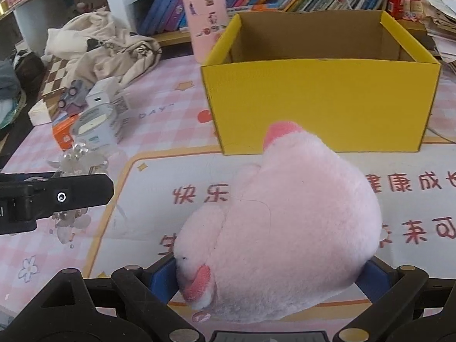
After a left-right mirror of this image, would the headpiece sit in the right or left half?

right

Turn the picture a full 360 degrees. Is the headpiece now to the right or left of the pink plush toy?

left

Would the pink plush toy lead if the headpiece and the pink plush toy got reeled in toward the camera together?

yes

